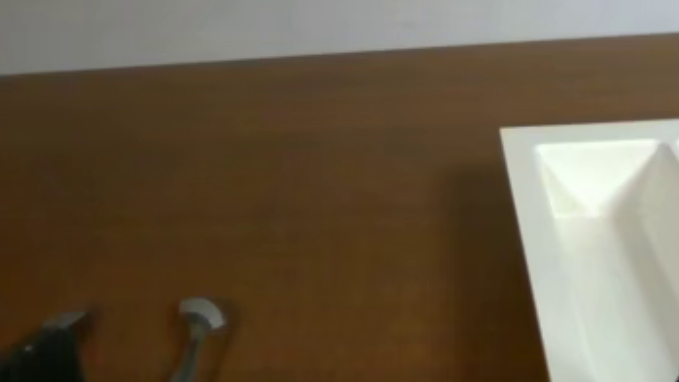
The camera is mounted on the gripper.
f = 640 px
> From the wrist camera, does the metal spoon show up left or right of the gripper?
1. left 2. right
1
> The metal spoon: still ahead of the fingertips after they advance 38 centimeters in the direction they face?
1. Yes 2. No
2
